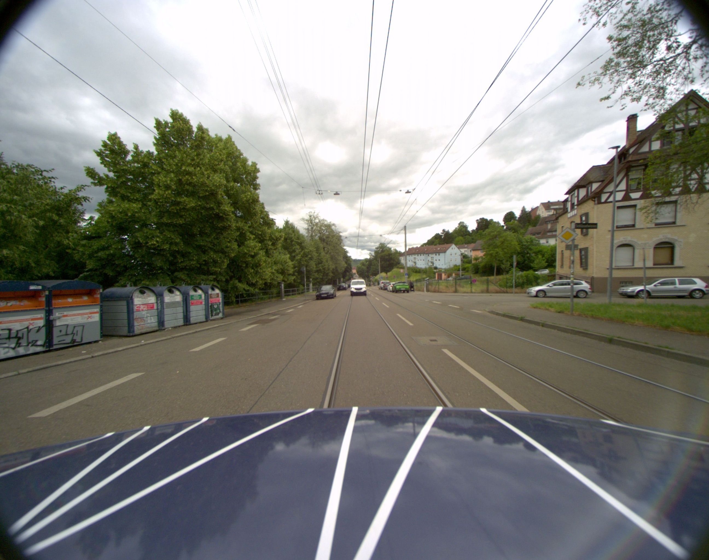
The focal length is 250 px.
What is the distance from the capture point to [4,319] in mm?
5887

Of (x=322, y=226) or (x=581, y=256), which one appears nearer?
(x=581, y=256)

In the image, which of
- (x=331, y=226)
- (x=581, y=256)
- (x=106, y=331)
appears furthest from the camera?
(x=331, y=226)

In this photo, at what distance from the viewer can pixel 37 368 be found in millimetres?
5921

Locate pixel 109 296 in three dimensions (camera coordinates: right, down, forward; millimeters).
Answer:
(-8561, 469, 8642)

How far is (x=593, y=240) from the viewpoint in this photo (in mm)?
22018

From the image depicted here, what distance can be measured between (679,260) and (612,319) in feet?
67.2

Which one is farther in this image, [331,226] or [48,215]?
[331,226]

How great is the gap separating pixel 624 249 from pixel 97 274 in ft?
119

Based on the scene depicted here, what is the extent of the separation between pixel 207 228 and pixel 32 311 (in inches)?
333

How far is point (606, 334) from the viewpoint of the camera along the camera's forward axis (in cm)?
663

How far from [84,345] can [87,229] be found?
30.7ft

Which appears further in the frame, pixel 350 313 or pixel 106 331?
pixel 350 313

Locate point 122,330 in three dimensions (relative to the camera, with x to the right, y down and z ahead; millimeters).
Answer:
(-7769, 1608, 8303)

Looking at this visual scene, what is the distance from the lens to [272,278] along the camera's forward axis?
21009 mm

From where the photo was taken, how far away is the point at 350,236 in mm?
41555

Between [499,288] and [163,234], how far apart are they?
28.0 metres

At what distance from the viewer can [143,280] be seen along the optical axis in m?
13.1

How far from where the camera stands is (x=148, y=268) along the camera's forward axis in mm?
13212

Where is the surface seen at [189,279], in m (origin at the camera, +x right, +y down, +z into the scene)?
(-9.49, -0.17, 14.25)

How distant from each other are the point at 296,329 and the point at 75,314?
6.26 metres

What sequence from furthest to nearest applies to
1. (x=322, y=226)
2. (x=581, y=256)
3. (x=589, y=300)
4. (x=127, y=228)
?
(x=322, y=226) > (x=581, y=256) > (x=589, y=300) > (x=127, y=228)

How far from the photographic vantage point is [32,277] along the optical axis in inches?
338
